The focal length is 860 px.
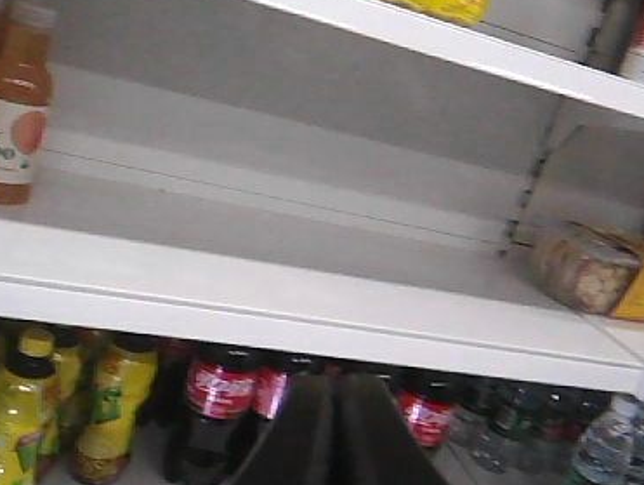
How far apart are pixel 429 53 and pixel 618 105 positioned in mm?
213

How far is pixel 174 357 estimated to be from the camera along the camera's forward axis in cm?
100.9

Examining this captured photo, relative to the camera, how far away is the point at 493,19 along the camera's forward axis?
1.10 metres

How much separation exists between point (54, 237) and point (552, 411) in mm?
781

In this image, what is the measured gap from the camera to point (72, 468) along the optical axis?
96.1 cm

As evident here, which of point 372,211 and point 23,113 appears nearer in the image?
point 23,113

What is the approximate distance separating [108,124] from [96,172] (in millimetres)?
60

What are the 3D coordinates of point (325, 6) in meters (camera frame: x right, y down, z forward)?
(0.003, -0.190, 0.689)

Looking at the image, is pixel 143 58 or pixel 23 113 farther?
pixel 143 58

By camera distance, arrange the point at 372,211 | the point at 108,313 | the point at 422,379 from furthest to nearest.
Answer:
the point at 372,211 > the point at 422,379 > the point at 108,313

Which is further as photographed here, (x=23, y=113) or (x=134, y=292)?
(x=23, y=113)

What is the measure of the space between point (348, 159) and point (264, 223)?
0.15 metres

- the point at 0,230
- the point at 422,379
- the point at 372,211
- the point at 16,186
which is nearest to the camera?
the point at 0,230

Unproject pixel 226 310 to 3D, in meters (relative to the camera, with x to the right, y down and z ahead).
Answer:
(-0.087, 0.062, 0.788)

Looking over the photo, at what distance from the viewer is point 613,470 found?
3.553 ft

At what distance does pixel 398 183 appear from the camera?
1169 mm

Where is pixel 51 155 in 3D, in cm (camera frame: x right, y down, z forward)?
(-31.5, -10.1, 100.5)

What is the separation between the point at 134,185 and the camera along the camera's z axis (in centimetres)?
104.2

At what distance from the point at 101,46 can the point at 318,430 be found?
0.96 metres

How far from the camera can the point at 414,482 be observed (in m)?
0.09

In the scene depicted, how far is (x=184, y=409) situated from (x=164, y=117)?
347mm

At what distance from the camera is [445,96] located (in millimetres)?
1139

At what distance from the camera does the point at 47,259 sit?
30.08 inches
